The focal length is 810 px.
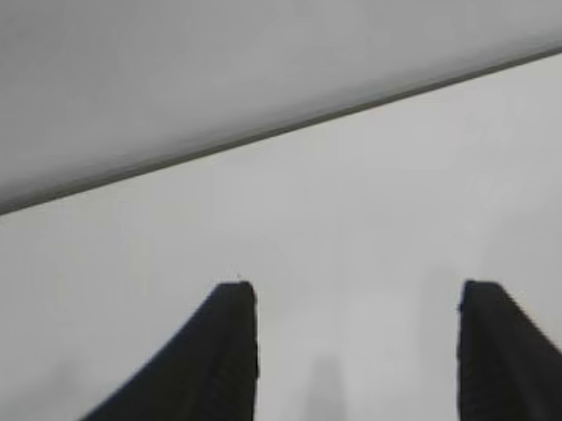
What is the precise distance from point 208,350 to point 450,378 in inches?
6.78

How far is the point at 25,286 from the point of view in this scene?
0.874ft

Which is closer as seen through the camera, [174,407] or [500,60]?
[174,407]

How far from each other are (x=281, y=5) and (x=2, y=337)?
133mm

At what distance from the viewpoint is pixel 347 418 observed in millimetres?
251

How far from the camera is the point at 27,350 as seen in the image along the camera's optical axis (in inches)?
10.17

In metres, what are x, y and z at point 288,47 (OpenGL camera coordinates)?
(0.002, 0.056, -0.274)

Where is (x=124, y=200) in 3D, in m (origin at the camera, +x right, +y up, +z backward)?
(-0.053, 0.004, -0.280)

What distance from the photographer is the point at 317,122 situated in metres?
0.300

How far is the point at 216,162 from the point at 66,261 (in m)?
0.059

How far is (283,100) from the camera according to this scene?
0.301 meters

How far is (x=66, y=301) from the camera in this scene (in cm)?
26.4

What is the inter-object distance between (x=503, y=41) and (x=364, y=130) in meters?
0.072

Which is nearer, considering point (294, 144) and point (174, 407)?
point (174, 407)

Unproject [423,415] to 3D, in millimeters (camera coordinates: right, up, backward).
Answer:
(44, -63, -251)

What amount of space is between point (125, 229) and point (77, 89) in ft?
0.159

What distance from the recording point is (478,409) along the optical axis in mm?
107

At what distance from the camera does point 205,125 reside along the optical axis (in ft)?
0.978

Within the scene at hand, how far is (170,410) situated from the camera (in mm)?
87

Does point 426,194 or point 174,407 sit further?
point 426,194

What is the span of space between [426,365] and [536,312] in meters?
0.042
